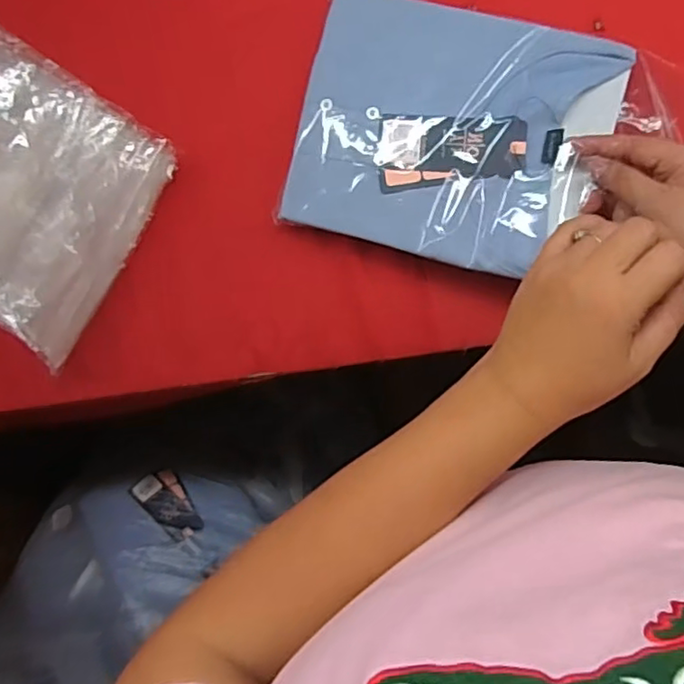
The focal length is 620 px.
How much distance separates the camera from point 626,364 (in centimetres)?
34.7

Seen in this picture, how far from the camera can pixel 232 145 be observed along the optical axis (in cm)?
56.2

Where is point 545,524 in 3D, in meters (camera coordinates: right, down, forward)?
(0.109, 0.095, 0.333)

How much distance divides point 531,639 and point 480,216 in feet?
1.057

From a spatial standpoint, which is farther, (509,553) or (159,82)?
(159,82)

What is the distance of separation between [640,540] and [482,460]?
0.093 m

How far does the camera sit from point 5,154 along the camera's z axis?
2.088 feet

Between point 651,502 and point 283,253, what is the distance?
14.08 inches

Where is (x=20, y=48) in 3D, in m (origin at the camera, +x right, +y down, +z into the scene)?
(-0.310, -0.288, 0.616)

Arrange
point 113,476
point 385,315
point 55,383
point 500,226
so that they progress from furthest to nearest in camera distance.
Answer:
point 113,476 > point 55,383 > point 385,315 > point 500,226

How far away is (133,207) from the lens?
58.7 centimetres

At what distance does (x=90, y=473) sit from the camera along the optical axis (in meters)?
1.109

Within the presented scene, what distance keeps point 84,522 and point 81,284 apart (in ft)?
1.688

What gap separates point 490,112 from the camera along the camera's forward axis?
477mm

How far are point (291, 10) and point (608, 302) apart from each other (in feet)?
1.363

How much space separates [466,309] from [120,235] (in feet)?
1.069

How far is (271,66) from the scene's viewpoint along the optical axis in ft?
1.849

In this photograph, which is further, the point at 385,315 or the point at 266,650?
the point at 385,315

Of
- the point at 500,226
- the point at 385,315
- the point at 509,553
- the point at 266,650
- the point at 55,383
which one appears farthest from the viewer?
the point at 55,383

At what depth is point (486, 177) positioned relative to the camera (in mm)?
481

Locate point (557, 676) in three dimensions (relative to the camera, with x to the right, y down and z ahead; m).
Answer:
(0.077, 0.118, 0.228)

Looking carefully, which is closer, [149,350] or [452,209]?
[452,209]

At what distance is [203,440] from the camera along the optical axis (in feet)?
3.787
